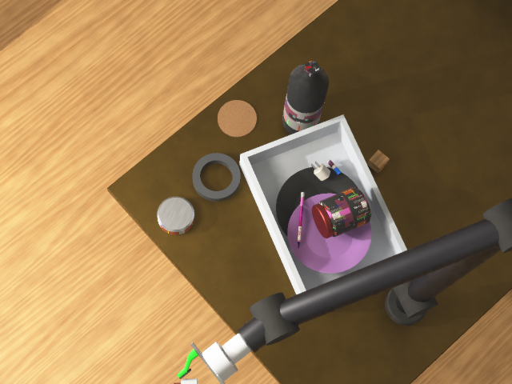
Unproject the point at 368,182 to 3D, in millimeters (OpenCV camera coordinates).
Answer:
(258, -23, 2447)

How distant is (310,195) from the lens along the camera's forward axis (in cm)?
249.5

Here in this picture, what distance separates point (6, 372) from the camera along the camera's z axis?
2981mm

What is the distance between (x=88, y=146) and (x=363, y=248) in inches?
43.24

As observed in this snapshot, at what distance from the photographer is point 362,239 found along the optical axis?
7.989ft

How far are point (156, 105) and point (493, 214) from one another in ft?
4.971

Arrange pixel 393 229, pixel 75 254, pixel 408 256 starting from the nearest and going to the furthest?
pixel 408 256
pixel 393 229
pixel 75 254

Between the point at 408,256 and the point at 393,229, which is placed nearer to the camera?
the point at 408,256

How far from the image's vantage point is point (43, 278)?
306.3 cm

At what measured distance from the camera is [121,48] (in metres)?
3.282

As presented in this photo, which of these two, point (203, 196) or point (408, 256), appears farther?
point (203, 196)

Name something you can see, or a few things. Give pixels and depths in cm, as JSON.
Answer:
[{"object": "bottle", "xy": [305, 97], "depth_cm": 231.7}]

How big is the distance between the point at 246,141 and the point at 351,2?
17.80 inches

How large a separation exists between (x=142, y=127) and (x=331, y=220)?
102.6 centimetres

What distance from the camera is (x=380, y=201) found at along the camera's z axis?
2.426 m

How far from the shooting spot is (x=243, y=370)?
3.006 m

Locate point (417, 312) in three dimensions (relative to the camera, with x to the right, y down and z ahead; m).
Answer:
(0.345, 0.257, 2.282)

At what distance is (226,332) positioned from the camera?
303.6 cm
